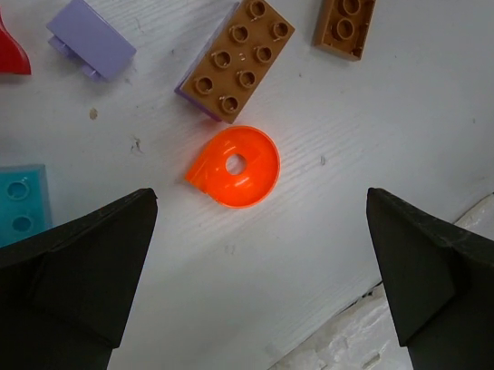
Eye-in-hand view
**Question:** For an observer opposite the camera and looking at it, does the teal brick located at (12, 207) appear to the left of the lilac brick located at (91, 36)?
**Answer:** no

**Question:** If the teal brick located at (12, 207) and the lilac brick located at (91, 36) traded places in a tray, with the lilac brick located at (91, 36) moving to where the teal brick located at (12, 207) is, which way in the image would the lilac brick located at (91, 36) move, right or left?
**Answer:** left

